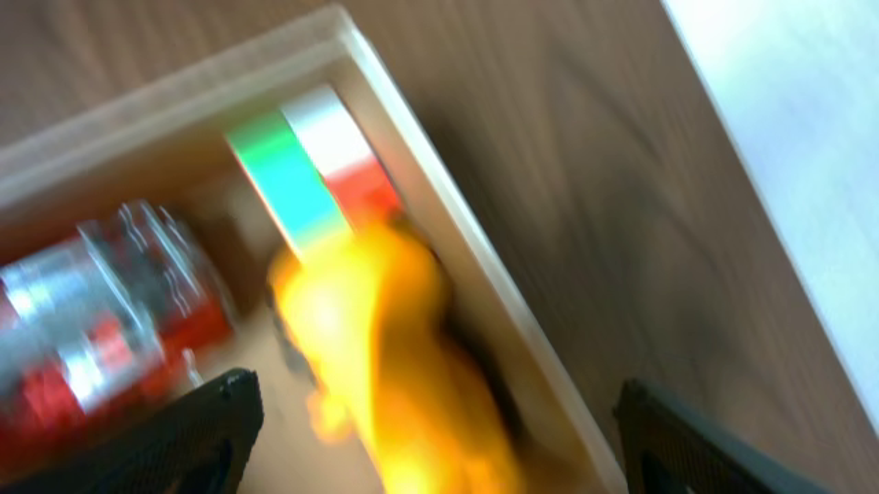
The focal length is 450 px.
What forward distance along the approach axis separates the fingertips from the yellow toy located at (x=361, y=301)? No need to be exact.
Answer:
I'd say 0.07 m.
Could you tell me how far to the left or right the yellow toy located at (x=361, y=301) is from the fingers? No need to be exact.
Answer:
0.03 m to the left, more or less.
